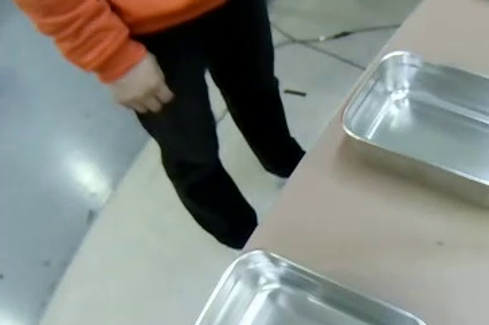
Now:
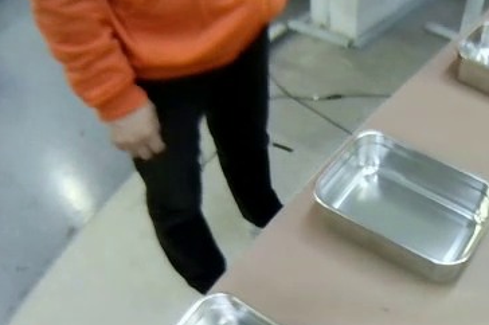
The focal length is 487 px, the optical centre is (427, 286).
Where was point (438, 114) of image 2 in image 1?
[464, 29]
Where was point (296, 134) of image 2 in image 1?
[307, 78]
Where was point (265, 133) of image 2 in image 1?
[274, 76]
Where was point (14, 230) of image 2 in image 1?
[33, 225]
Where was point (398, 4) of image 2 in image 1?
out of view
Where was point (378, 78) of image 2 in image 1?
[384, 10]
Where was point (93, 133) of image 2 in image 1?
[98, 113]
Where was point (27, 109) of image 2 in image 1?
[27, 104]
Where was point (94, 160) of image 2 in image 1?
[104, 139]
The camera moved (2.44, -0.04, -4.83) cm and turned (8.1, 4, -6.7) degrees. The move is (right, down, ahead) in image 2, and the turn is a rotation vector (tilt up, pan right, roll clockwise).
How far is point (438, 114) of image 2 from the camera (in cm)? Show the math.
In image 1: (464, 29)
Lens distortion: too large to triangulate
Depth: about 66.1 cm
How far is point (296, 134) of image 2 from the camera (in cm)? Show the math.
In image 1: (307, 78)
Lens distortion: too large to triangulate
Depth: about 181.1 cm
